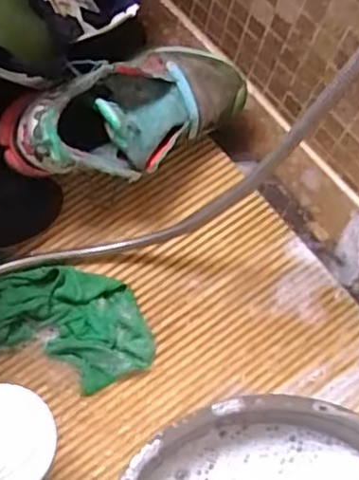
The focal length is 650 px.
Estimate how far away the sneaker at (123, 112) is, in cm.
72.2
